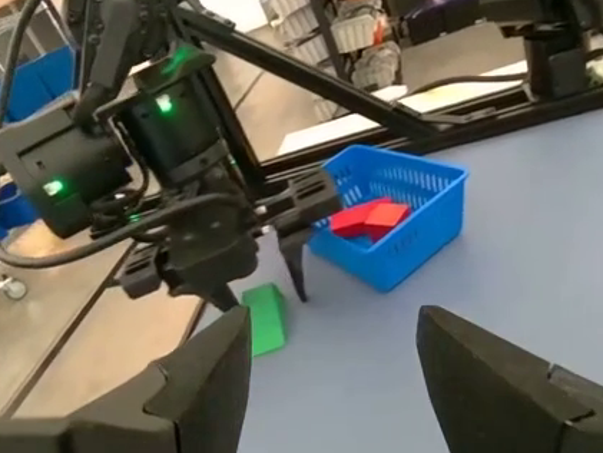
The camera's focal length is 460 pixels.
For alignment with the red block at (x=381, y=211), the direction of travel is right.
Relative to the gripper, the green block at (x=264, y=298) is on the left.
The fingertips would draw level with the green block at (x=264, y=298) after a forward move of 0.262 m.
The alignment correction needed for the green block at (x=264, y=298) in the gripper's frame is 0.033 m left and 0.128 m down.
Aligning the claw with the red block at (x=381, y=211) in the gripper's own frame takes 0.072 m right and 0.063 m down.
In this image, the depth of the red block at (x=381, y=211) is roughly 0.417 m.
